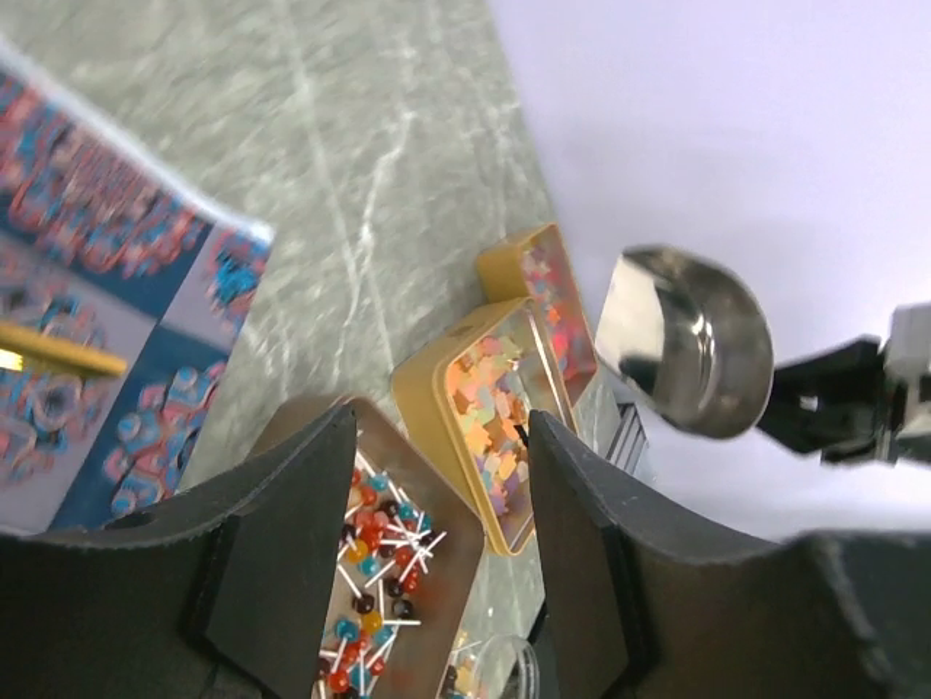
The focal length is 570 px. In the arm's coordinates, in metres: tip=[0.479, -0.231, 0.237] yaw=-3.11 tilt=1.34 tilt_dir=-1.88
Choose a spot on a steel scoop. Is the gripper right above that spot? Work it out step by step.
Steel scoop: pixel (684, 334)
Where the gripper would land: (90, 460)
Offset right in the picture ≈ 0.285 m
Offset up in the picture ≈ 0.102 m
Picture right, in the arm's axes = (cos(yaw), sin(yaw)) = (cos(-3.11), sin(-3.11)) = (-1.000, -0.032)
Picture up, in the arm's axes = (-sin(yaw), cos(yaw)) = (0.032, -1.000)
Move = offset right × picture right + offset up × picture up = 0.285 × (-1.000, -0.032) + 0.102 × (0.032, -1.000) = (-0.282, -0.111) m
Goal = tip + move = (0.479, -0.231) + (-0.282, -0.111) = (0.197, -0.342) m
Distance to move = √((-0.282)² + (-0.111)²) = 0.303 m
Lined up (within 0.02 m)? 0.303 ≥ 0.02, so no
